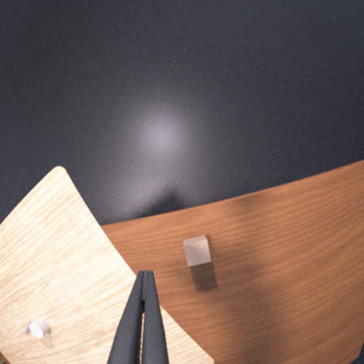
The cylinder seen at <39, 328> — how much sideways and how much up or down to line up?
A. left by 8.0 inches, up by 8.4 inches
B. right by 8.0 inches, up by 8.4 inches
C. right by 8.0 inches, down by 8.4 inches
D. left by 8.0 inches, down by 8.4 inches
D.
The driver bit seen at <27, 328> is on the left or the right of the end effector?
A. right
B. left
B.
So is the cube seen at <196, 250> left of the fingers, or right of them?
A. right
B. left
A.
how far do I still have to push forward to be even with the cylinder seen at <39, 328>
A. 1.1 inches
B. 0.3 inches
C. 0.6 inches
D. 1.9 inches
D.
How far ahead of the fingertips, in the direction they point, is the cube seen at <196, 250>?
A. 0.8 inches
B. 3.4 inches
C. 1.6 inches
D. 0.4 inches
B.
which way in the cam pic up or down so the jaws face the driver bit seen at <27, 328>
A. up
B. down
B.
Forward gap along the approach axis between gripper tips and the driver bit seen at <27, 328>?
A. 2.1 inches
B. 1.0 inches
A.
